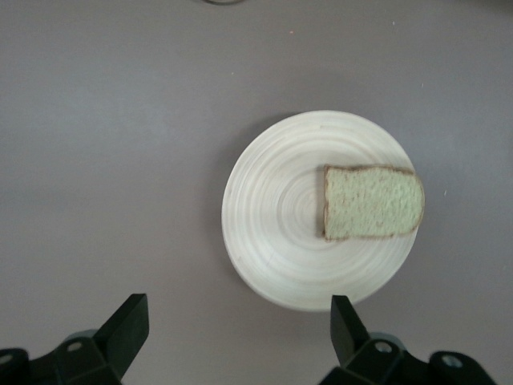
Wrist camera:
fingertips to the plate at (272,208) = 12.6 in
sideways and up-down TCP shift to the bread = 7.1 in to the right; 1.1 in up
gripper advance to level with the bread = 11.9 in
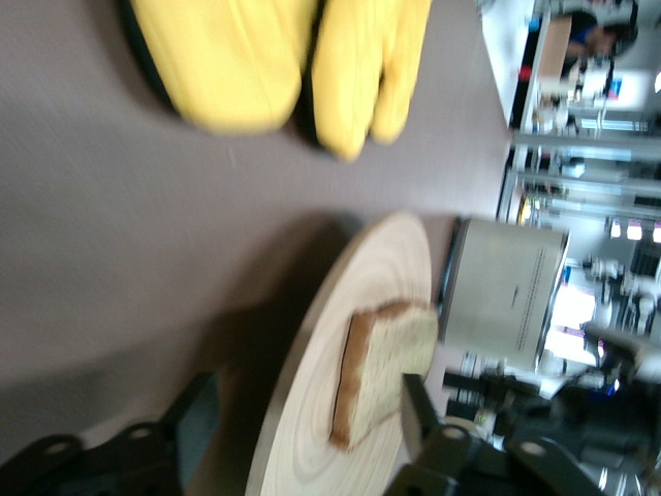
fingertips to the mitts = 5.7 in
gripper advance to level with the bread = 4.4 in
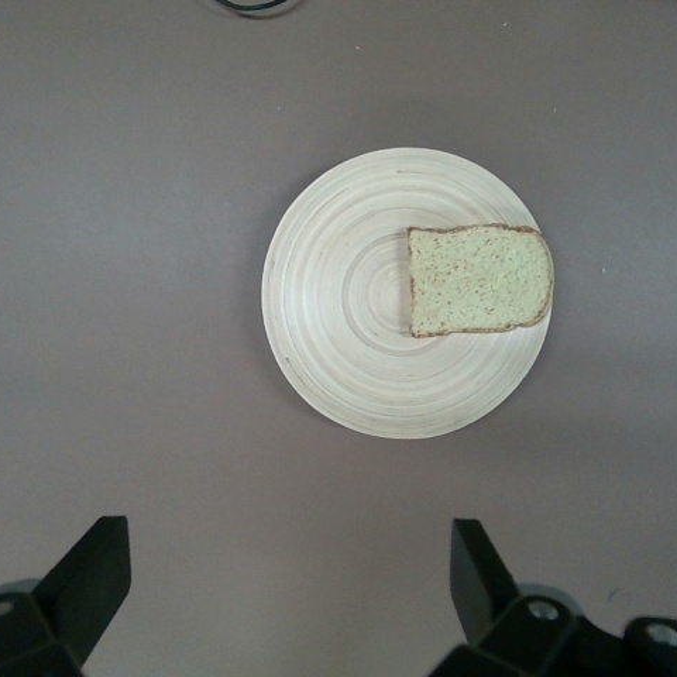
fingertips to the plate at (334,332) = 17.5 in
